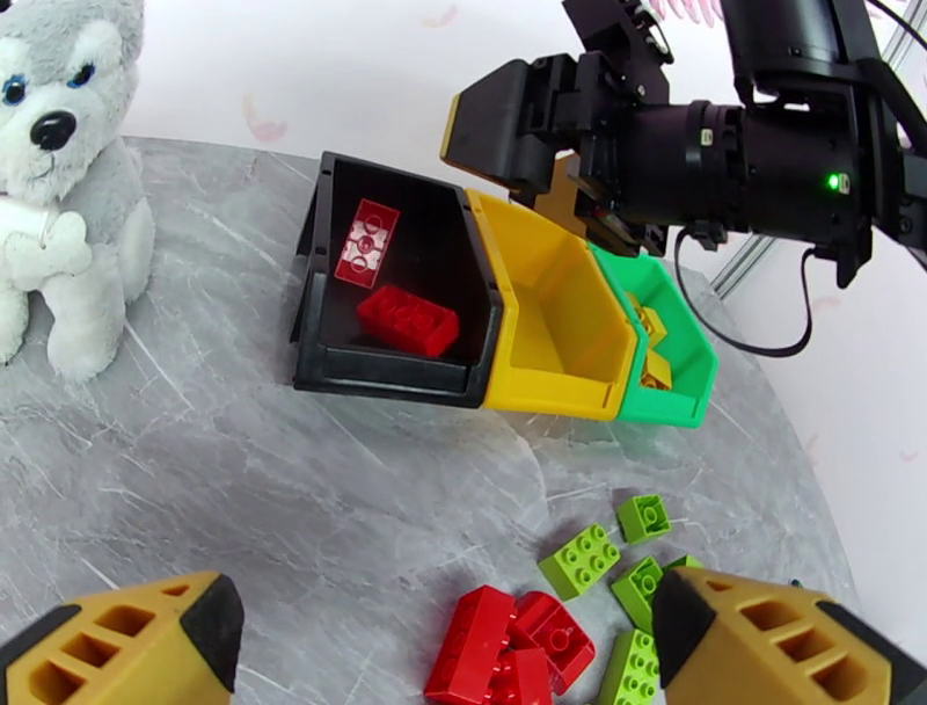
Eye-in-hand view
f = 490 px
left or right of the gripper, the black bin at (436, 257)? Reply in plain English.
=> From the hand's current position, the black bin at (436, 257) is to the left.
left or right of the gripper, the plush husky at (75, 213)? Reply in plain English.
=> From the hand's current position, the plush husky at (75, 213) is to the left.
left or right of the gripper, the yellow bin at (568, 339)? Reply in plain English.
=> From the hand's current position, the yellow bin at (568, 339) is to the right.
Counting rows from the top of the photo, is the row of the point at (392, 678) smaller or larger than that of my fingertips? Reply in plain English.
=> The row number is larger for the point at (392, 678).
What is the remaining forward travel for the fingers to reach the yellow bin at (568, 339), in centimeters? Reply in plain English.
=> In the pointing direction, the distance still to close between the jaws and the yellow bin at (568, 339) is 31.8 cm.
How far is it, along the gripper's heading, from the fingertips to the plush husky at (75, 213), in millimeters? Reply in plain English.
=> The fingertips would come level with the plush husky at (75, 213) after a forward move of 126 mm.
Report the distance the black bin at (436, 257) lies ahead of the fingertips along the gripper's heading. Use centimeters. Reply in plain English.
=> Ignoring sideways offset, the black bin at (436, 257) is ahead of the fingertips along the approach axis by 32.7 cm.
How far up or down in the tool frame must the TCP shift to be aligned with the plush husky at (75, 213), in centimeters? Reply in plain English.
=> The up/down offset of the plush husky at (75, 213) from the tool axis, in the gripper's frame, is 7.0 cm up.
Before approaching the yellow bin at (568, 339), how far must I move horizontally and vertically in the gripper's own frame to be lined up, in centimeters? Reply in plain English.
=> To center the yellow bin at (568, 339) on the tool axis, the gripper moves 10.2 cm right and 8.7 cm down.
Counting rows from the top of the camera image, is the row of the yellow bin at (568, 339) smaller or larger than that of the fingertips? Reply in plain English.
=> The row number is smaller for the yellow bin at (568, 339).
